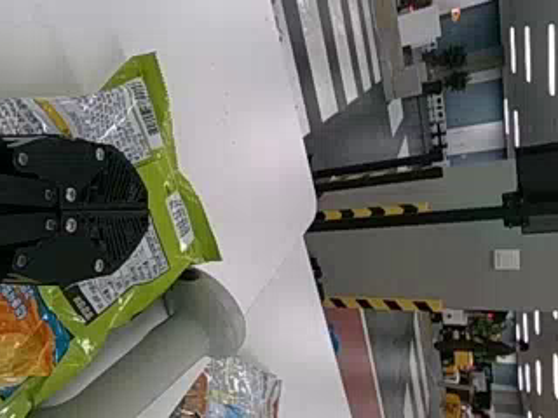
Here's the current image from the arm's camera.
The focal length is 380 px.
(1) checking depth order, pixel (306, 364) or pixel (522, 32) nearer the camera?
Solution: Pixel (306, 364) is closer to the camera.
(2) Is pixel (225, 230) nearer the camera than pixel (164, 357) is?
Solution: no
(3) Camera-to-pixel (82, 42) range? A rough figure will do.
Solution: I'd estimate 27 centimetres.
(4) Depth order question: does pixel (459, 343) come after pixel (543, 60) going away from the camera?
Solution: yes
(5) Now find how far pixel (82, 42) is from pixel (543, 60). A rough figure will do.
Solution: About 958 centimetres apart.
